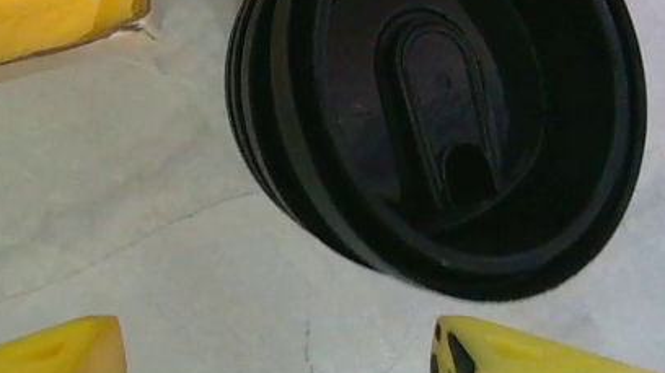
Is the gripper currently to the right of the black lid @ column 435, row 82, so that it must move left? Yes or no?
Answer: No
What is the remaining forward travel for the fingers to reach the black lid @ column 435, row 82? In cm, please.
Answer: 7.2 centimeters
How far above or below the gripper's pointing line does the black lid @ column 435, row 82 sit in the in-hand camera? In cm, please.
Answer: Up by 1.1 centimeters
